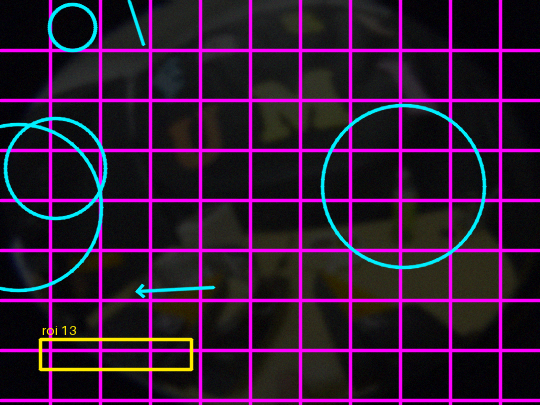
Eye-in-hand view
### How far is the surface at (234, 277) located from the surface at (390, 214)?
About 24.0 inches

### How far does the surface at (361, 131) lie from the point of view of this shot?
About 21.2 inches

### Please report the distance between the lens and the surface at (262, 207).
About 29.7 inches

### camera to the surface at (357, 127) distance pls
About 21.2 inches

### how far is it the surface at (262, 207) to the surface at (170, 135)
About 24.2 inches

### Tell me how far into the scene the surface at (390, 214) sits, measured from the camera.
About 23.0 inches

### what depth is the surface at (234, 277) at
About 13.0 inches

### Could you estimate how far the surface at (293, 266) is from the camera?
About 16.8 inches

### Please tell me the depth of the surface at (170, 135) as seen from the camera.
About 29.0 inches

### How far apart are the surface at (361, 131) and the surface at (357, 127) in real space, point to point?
About 0.8 inches

